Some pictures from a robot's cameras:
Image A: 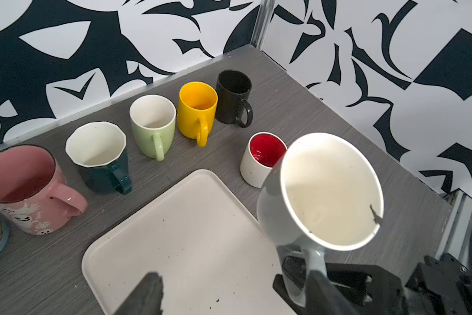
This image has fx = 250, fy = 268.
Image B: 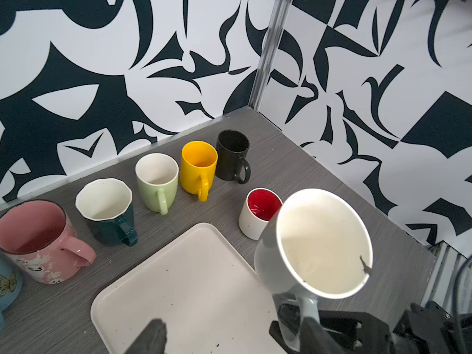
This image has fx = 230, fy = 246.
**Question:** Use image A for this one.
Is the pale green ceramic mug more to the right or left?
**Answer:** left

